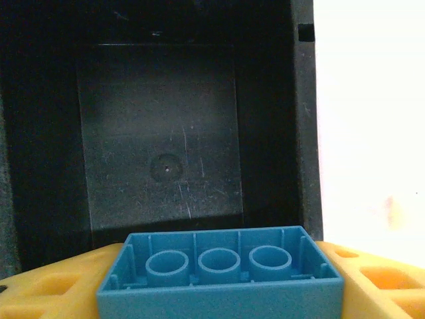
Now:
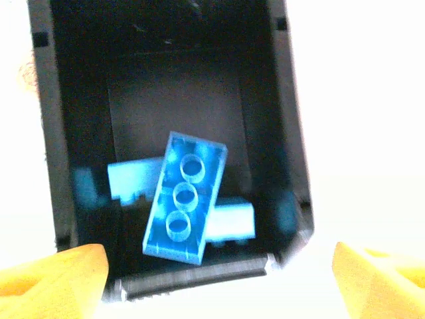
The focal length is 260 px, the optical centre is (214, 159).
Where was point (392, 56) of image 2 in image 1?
[401, 69]
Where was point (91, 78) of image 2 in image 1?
[54, 74]
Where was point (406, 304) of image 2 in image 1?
on the gripper
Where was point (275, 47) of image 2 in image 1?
[296, 61]
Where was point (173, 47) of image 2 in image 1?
[162, 40]
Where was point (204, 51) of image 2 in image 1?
[199, 47]
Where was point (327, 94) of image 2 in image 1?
[332, 106]
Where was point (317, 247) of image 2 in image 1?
hidden
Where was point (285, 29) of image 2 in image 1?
[310, 39]
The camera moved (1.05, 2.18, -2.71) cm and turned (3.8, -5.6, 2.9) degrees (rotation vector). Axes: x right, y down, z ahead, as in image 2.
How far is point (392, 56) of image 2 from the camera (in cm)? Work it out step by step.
Match in image 1: (401, 69)
Lens distortion: small
With the camera's turn undone = (401, 69) rotated by (-3.8, 5.6, -2.9) degrees = (433, 71)
Disparity in x = 433 - 392 = 41 px
Pixels from centre = 433 - 214 = 219 px
Depth = (focal length · move right - pixels from centre · move ahead) / disparity = (260 · 1.05 - 219 · (-2.71)) / 41 = (273 - (-593.49)) / 41 = 866.49 / 41 = 21.1 cm
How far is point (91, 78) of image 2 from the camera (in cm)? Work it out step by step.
Match in image 1: (54, 74)
Lens distortion: small
With the camera's turn undone = (54, 74) rotated by (-3.8, 5.6, -2.9) degrees = (86, 104)
Disparity in y = 104 - 78 = 26 px
Pixels from centre = 104 - 159 = -55 px
Depth = (focal length · move down - pixels from centre · move ahead) / disparity = (260 · 2.18 - (-55) · (-2.71)) / 26 = (566.8 - 149.05) / 26 = 417.75 / 26 = 16.1 cm
